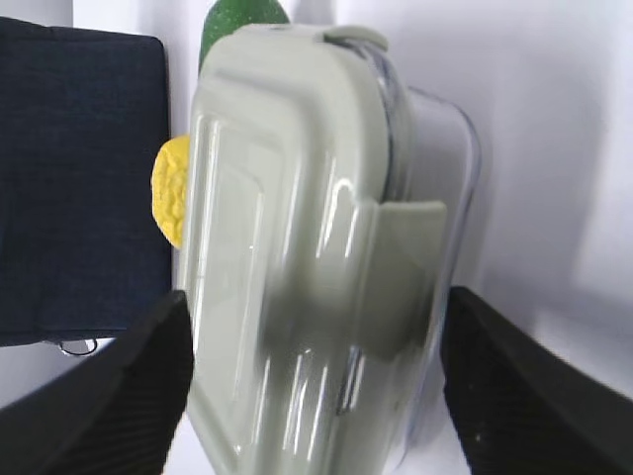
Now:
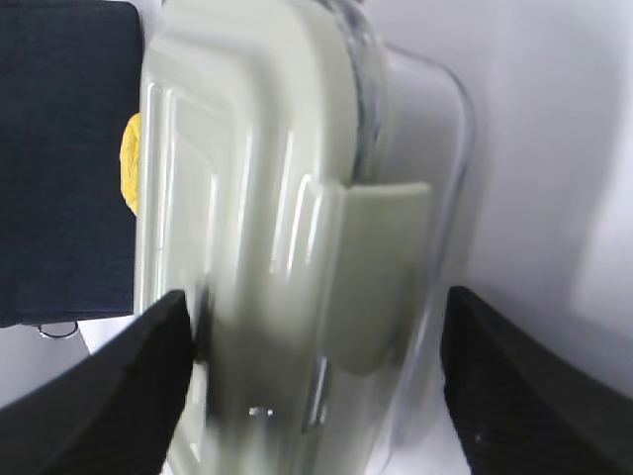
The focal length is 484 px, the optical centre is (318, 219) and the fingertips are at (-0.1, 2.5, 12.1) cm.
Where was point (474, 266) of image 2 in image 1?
[482, 273]
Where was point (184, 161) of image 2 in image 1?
[230, 183]
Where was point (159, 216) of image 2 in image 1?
[203, 232]
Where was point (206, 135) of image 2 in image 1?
[254, 159]
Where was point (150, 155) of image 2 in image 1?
[197, 179]
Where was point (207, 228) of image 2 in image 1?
[252, 239]
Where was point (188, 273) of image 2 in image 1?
[231, 279]
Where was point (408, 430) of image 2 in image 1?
[422, 431]
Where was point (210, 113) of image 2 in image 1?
[258, 140]
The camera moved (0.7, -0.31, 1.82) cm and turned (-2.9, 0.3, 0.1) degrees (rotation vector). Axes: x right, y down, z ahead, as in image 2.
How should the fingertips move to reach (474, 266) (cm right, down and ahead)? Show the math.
In image 1: (482, 273)
Lens distortion: small
With the camera's turn undone = (482, 273) rotated by (2.9, -0.3, -0.1) degrees = (479, 248)
Parallax in y = 248 − 266 = -18 px
Pixels from centre = 248 − 219 = 29 px
Depth = (focal length × move down − pixels from centre × move ahead) / parallax = (484 × (-0.31) − 29 × 1.82) / (-18) = (-150.04 − 52.78) / (-18) = -202.82 / (-18) = 11.3 cm
Right of the camera = (x − centre x) × depth / focal length = (474 − 318) × 11.3 / 484 = 3.6 cm
Down from the camera = (y − centre y) × depth / focal length = (266 − 219) × 11.3 / 484 = 1.1 cm
From the fingertips = (right, down, depth) − fingertips = (3.6, 1.1, 11.3) − (-0.1, 2.5, 12.1) = (3.7, -1.4, -0.8) cm
Would the fingertips close on that exact spot? maybe
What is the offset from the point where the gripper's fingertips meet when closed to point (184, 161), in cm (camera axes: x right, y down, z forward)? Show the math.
In image 1: (230, 183)
Lens distortion: small
With the camera's turn undone = (230, 183) rotated by (2.9, -0.3, -0.1) degrees = (227, 158)
Parallax in x = 227 − 184 = 43 px
Pixels from centre = 227 − 318 = -91 px
Depth = (focal length × move right − pixels from centre × move ahead) / parallax = (484 × 0.7 − (-91) × 1.82) / 43 = (338.8 − (-165.62)) / 43 = 504.42 / 43 = 11.7 cm
Right of the camera = (x − centre x) × depth / focal length = (184 − 318) × 11.7 / 484 = -3.2 cm
Down from the camera = (y − centre y) × depth / focal length = (161 − 219) × 11.7 / 484 = -1.4 cm
From the fingertips = (right, down, depth) − fingertips = (-3.2, -1.4, 11.7) − (-0.1, 2.5, 12.1) = (-3.1, -3.9, -0.4) cm
Would the fingertips close on that exact spot? no
